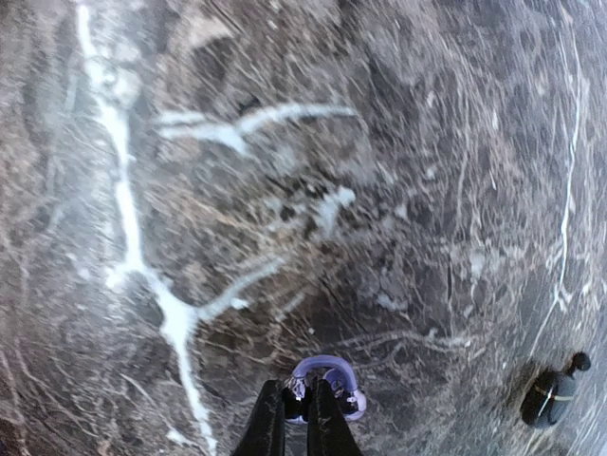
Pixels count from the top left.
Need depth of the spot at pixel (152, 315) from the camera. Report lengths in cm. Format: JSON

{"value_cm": 10.7}

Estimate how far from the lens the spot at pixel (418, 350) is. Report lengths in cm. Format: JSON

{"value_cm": 13.5}

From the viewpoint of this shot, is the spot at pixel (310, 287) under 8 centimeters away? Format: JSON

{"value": false}

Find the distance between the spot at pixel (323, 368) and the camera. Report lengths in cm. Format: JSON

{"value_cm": 9.7}

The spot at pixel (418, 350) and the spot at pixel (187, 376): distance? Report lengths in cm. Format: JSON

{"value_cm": 10.1}

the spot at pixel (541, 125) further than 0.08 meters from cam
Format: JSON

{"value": true}

